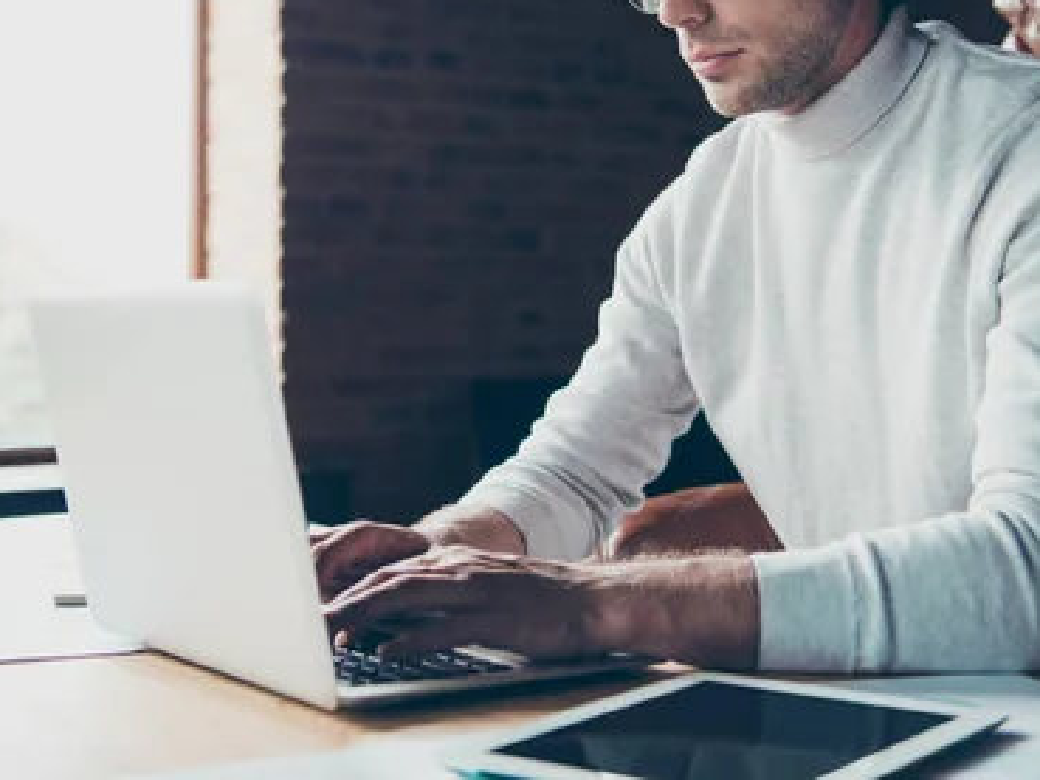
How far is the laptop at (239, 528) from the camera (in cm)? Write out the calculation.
Edges: (32, 305), (638, 666)
True size ≈ 45.6 cm
Size in pixels = √((638 - 32)² + (666 - 305)²) = 705 px
Focal length ≈ 1660 px
Depth = focal length × true size / size in pixels = 1660 × 45.6 / 705 = 107.4 cm
